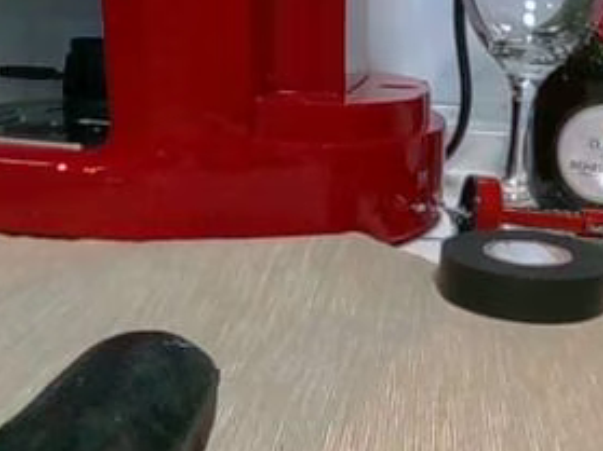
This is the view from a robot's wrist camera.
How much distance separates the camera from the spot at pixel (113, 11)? The depth is 381 mm.
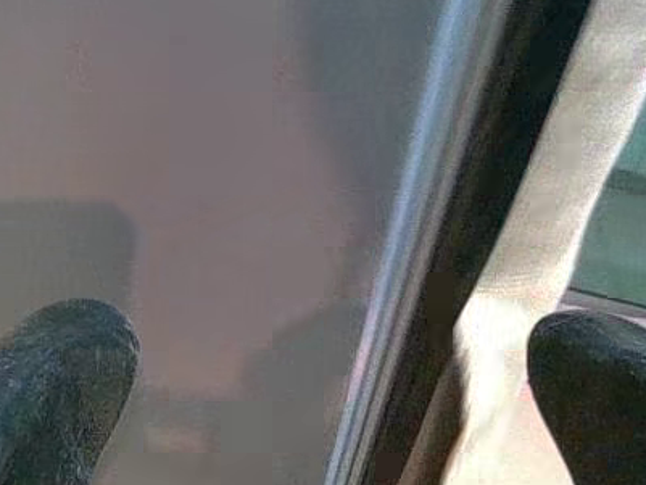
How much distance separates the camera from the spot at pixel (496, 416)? The depth is 188 mm.
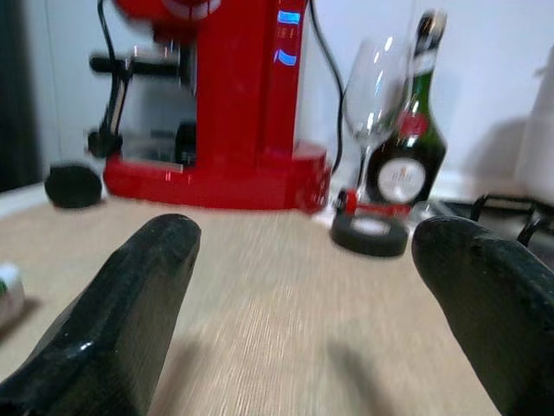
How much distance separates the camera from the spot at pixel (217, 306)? The depth is 201 mm.
